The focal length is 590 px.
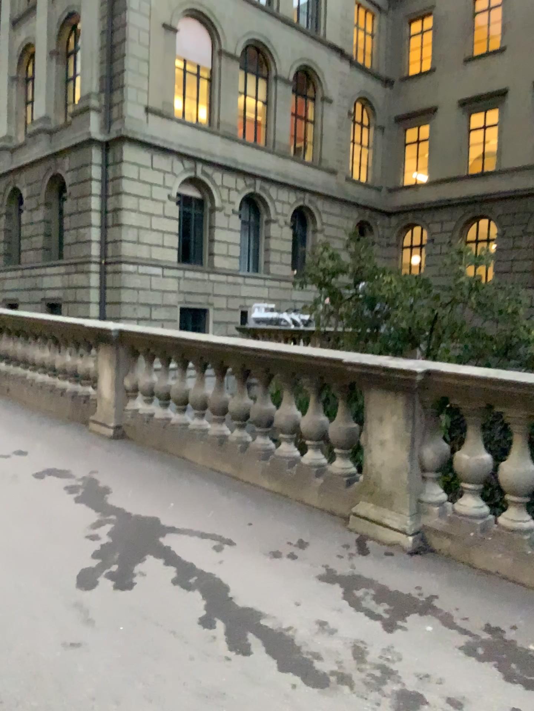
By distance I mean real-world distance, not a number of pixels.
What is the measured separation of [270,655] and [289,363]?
2153 mm

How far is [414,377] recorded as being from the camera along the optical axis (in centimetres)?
333

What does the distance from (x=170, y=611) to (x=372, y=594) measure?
37.9 inches

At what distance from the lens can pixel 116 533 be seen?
3438 millimetres

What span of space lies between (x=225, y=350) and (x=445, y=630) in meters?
2.63

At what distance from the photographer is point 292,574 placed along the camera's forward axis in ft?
9.90

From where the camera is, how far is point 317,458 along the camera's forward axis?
4.08 metres

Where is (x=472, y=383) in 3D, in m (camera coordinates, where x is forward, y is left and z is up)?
(3.14, -1.10, -0.19)

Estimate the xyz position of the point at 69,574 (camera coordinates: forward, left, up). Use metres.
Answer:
(2.93, 0.97, -1.12)

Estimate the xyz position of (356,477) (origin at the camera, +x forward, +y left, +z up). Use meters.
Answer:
(3.91, -0.59, -0.86)

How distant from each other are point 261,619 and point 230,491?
1.65 m

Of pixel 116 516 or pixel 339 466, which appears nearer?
pixel 116 516

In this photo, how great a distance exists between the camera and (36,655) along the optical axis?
2.29 m

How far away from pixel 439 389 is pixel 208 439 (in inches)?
84.8

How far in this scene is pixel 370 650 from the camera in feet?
7.93

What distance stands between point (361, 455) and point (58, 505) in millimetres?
1987

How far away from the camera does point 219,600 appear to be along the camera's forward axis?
276 centimetres

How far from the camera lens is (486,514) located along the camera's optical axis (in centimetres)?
324

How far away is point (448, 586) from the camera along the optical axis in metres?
2.95
